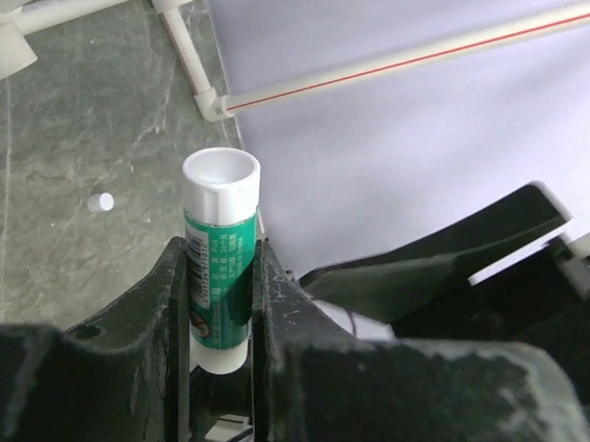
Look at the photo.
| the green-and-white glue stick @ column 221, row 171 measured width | 1.7 centimeters |
